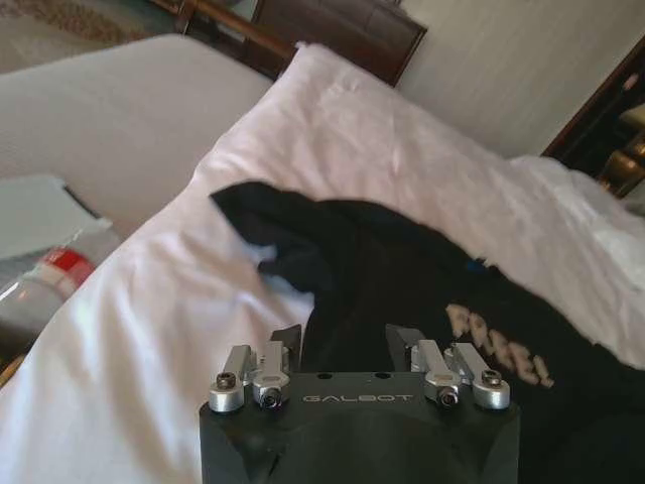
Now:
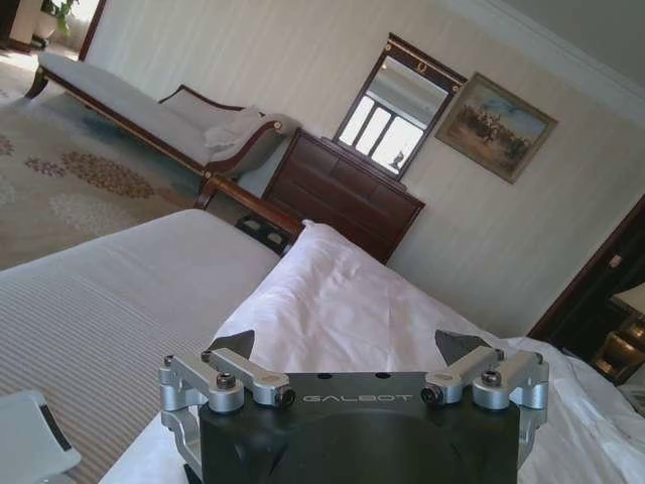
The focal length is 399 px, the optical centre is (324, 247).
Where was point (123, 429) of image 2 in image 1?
[145, 210]
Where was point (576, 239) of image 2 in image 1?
[592, 60]
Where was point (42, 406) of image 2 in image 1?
[66, 187]
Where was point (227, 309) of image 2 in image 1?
[227, 124]
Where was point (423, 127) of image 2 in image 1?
out of view
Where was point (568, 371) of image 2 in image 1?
[570, 181]
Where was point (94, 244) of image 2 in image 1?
[73, 60]
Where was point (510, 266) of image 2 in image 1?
[517, 98]
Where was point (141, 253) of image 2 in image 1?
[126, 71]
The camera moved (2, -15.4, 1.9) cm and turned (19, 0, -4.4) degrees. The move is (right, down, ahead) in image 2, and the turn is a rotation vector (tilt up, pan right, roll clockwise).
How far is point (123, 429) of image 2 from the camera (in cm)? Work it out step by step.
Match in image 1: (145, 210)
Lens distortion: small
Without the rotation = (145, 210) rotated by (-19, 0, 4.4) degrees = (140, 330)
Shift in y = 330 - 429 = -99 px
Pixels from centre = 330 - 247 = 83 px
Depth = (focal length * move down - pixels from centre * move ahead) / shift = (399 * (-15.4) - 83 * 1.9) / (-99) = (-6144.6 - 157.7) / (-99) = -6302.3 / (-99) = 63.7 cm
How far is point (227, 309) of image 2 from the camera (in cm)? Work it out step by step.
Match in image 1: (227, 124)
Lens distortion: small
Without the rotation = (227, 124) rotated by (-19, 0, 4.4) degrees = (236, 253)
Shift in y = 253 - 309 = -56 px
Pixels from centre = 253 - 247 = 6 px
Depth = (focal length * move down - pixels from centre * move ahead) / shift = (399 * (-15.4) - 6 * 1.9) / (-56) = (-6144.6 - 11.4) / (-56) = -6156 / (-56) = 109.9 cm
